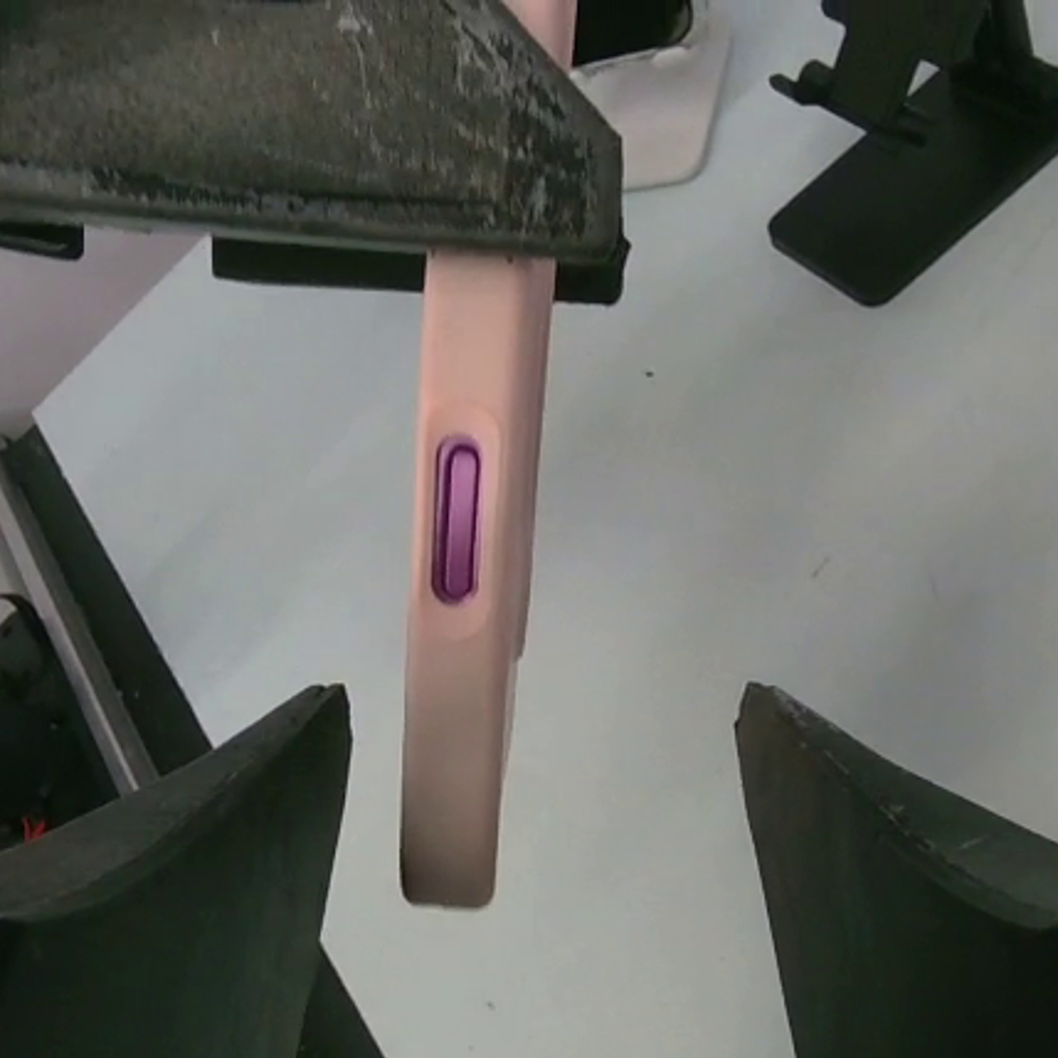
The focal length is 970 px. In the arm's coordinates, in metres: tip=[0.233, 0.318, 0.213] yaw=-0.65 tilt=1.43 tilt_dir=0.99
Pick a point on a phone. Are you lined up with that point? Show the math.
Phone: at (477, 617)
Where the gripper would land, going straight down: (809, 936)
Gap right in the picture ≈ 0.011 m (as if seen from straight overhead; perspective puts the point's pixel left of the landing spot)
Gap up in the picture ≈ -0.007 m (as if seen from straight overhead; perspective puts the point's pixel above the landing spot)
Picture right, in the arm's axes = (cos(yaw), sin(yaw)) = (cos(-0.65), sin(-0.65)) = (0.796, -0.605)
Picture up, in the arm's axes = (-sin(yaw), cos(yaw)) = (0.605, 0.796)
Move = gap right × picture right + gap up × picture up = 0.011 × (0.796, -0.605) + (-0.007) × (0.605, 0.796) = (0.005, -0.012) m
New position = tip + move = (0.233, 0.318) + (0.005, -0.012) = (0.238, 0.306) m
Length of the move = √(0.005² + (-0.012)²) = 0.013 m
Lined up (within 0.02 m)? 0.013 < 0.02, so yes
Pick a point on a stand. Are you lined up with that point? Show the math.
Stand: at (921, 136)
Where the gripper would land, going straight down: (809, 936)
Gap right in the picture ≈ 0.090 m
Gap up in the picture ≈ 0.255 m
Picture right, in the arm's axes = (cos(yaw), sin(yaw)) = (cos(-0.65), sin(-0.65)) = (0.796, -0.605)
Picture up, in the arm's axes = (-sin(yaw), cos(yaw)) = (0.605, 0.796)
Move = gap right × picture right + gap up × picture up = 0.090 × (0.796, -0.605) + 0.255 × (0.605, 0.796) = (0.226, 0.149) m
New position = tip + move = (0.233, 0.318) + (0.226, 0.149) = (0.459, 0.467) m
Length of the move = √(0.226² + 0.149²) = 0.271 m
Lined up (within 0.02 m)? 0.271 ≥ 0.02, so no
